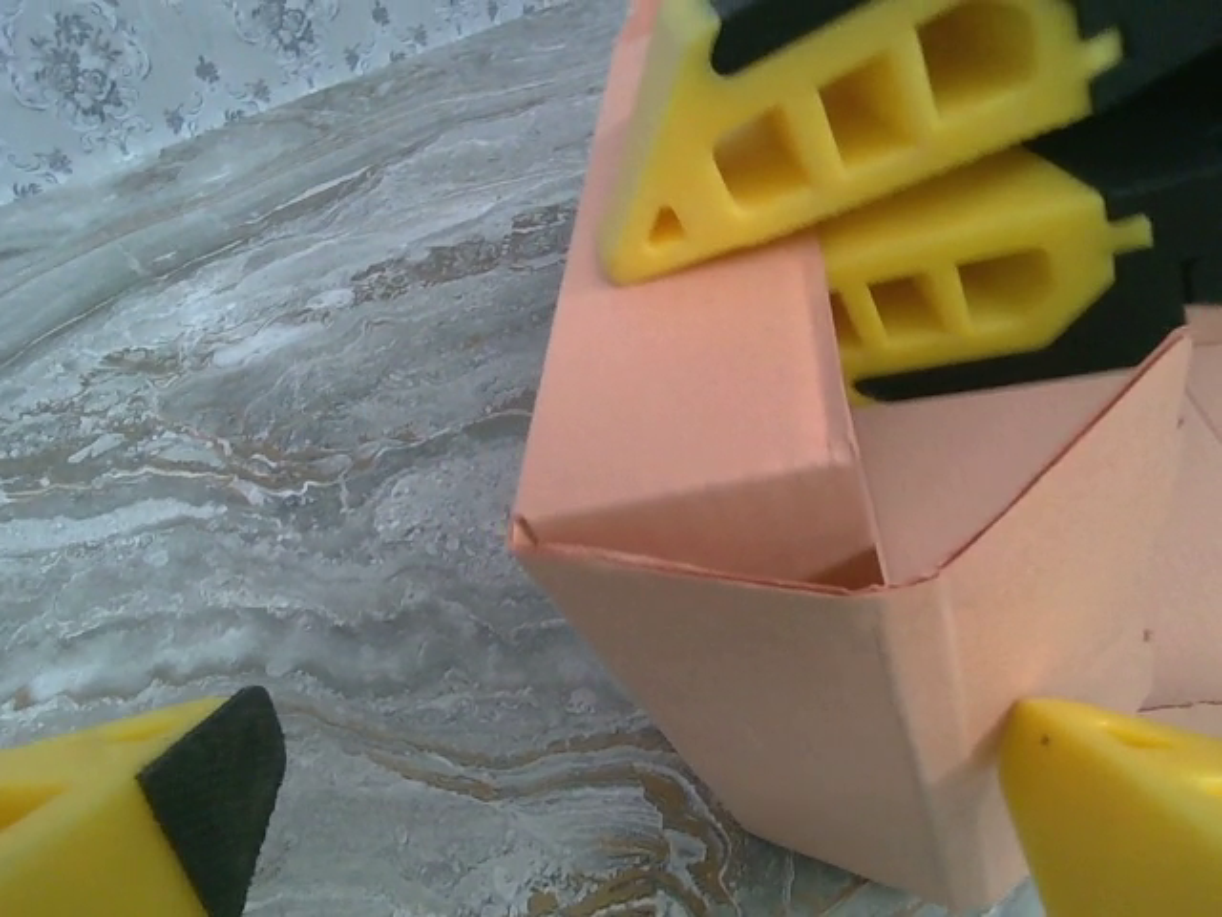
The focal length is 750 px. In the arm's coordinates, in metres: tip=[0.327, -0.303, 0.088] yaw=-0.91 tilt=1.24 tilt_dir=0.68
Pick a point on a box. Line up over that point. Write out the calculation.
Box: pixel (764, 669)
Where the gripper would land: (647, 903)
Offset right in the picture ≈ 0.015 m
Offset up in the picture ≈ 0.002 m
Picture right, in the arm's axes = (cos(yaw), sin(yaw)) = (cos(-0.91), sin(-0.91)) = (0.614, -0.790)
Picture up, in the arm's axes = (-sin(yaw), cos(yaw)) = (0.790, 0.614)
Move = offset right * picture right + offset up * picture up = 0.015 * (0.614, -0.790) + 0.002 * (0.790, 0.614) = (0.011, -0.011) m
Target = tip + move = (0.327, -0.303) + (0.011, -0.011) = (0.338, -0.314) m
Length of the move = sqrt(0.011^2 + (-0.011)^2) = 0.016 m
Lined up before moving (within 0.02 m)? 0.016 < 0.02, so yes
